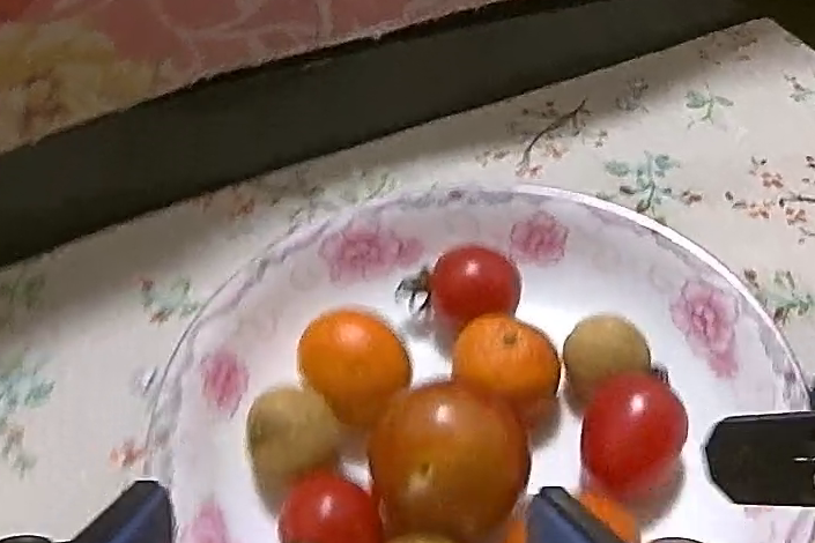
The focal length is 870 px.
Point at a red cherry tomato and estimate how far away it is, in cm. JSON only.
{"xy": [469, 281], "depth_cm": 25.3}
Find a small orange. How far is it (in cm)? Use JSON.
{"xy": [354, 359], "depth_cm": 23.0}
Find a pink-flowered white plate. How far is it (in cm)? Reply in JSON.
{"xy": [585, 255], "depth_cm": 26.6}
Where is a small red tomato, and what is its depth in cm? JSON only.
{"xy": [636, 428], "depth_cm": 21.2}
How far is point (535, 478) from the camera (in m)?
0.23
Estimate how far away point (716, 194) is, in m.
0.31
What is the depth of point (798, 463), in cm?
13.0
